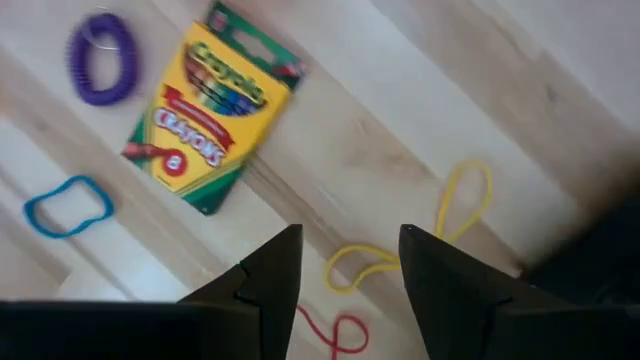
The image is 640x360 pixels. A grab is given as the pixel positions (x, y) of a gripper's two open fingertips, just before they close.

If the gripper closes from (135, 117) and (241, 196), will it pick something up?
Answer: Yes

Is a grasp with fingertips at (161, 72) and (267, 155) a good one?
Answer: Yes

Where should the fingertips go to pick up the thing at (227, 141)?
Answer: [[153, 80], [265, 164]]

